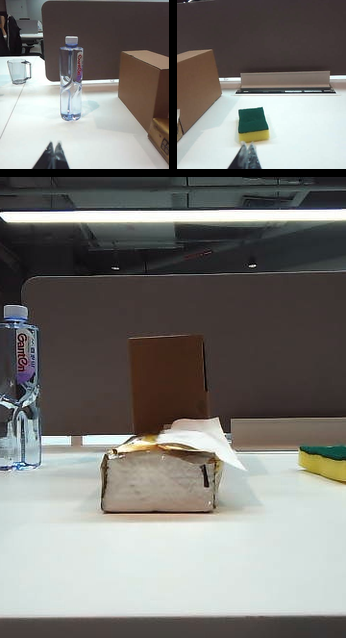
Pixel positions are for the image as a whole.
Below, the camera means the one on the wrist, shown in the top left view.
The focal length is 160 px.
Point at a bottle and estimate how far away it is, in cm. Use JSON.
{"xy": [71, 79], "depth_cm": 42.2}
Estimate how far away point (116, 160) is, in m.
0.329
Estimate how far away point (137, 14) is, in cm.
64.6
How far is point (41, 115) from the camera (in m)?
0.495
